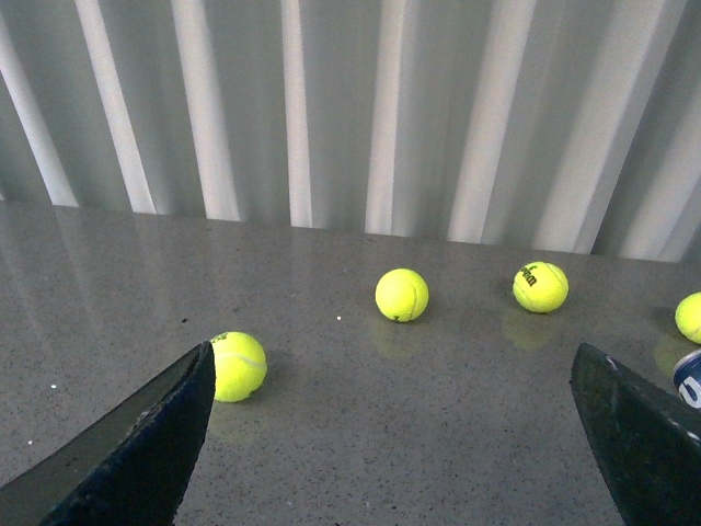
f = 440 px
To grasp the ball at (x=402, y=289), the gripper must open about 65 mm.
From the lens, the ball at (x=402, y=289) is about 528 mm away.
